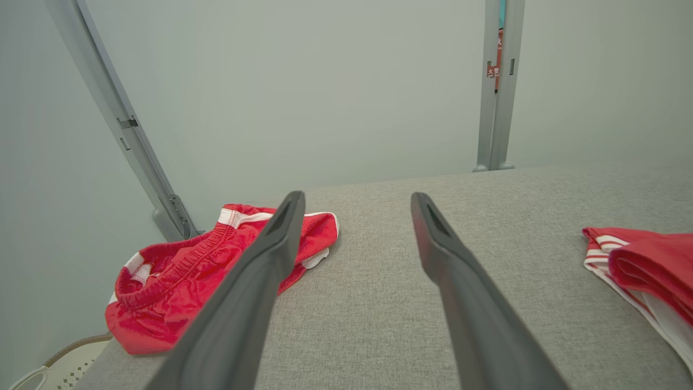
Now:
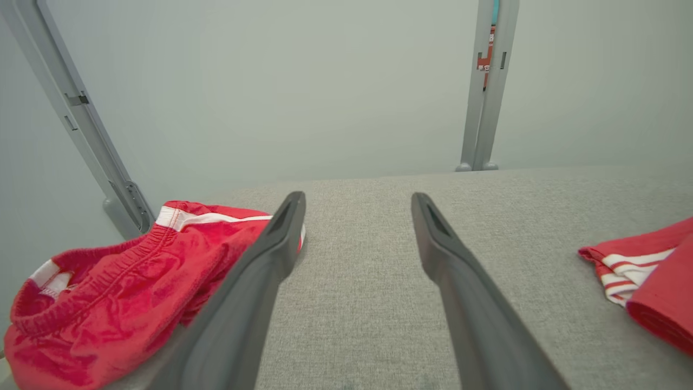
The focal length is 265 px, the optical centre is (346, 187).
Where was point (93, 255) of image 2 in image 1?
[170, 249]
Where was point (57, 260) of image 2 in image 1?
[142, 253]
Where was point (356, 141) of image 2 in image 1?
[376, 149]
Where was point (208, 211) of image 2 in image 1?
[258, 211]
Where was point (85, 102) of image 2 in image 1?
[134, 124]
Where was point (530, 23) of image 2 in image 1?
[536, 31]
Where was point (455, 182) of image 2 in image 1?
[468, 181]
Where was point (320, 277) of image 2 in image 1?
[354, 261]
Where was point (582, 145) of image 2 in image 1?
[597, 142]
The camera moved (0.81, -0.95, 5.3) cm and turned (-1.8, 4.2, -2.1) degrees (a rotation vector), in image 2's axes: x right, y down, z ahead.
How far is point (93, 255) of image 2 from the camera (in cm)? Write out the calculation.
In image 1: (170, 249)
Lens distortion: too large to triangulate
Estimated depth ~ 23.9 cm
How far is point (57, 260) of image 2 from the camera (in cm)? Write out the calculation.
In image 1: (142, 253)
Lens distortion: too large to triangulate
Estimated depth ~ 22.3 cm
